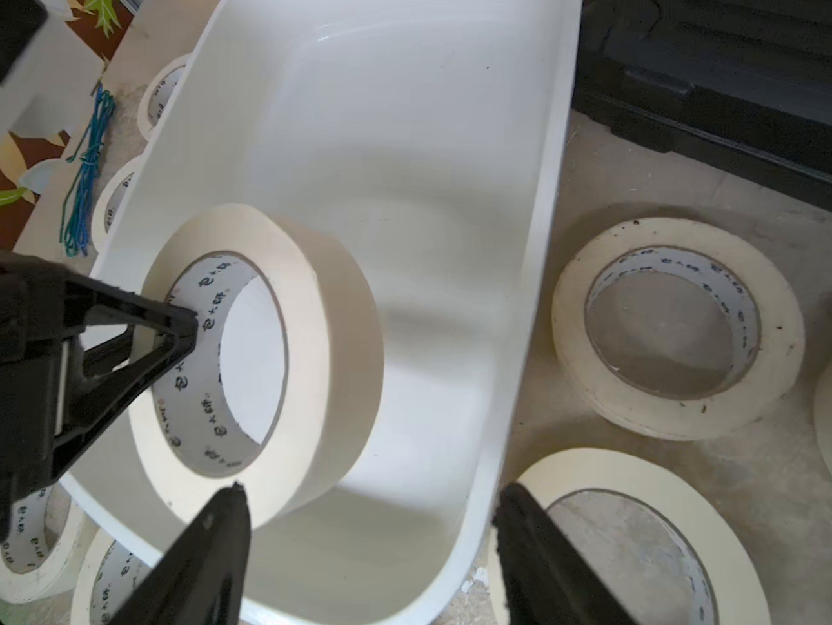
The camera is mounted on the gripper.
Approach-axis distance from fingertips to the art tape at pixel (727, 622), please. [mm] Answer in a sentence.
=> For the fingertips to be even with the art tape at pixel (727, 622), the arm must advance 43 mm.
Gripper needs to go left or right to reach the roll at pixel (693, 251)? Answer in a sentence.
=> In this image, the roll at pixel (693, 251) sits on the gripper's right.
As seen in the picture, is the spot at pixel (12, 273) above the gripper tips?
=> Yes.
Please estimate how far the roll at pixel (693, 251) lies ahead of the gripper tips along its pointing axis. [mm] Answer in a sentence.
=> For the fingertips to be even with the roll at pixel (693, 251), the arm must advance 161 mm.
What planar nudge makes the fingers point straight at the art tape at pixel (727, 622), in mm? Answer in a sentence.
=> To aim the arm at the art tape at pixel (727, 622), jog it 158 mm right and 129 mm down.
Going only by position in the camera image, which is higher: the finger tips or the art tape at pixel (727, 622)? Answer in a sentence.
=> The finger tips are higher in the camera image.
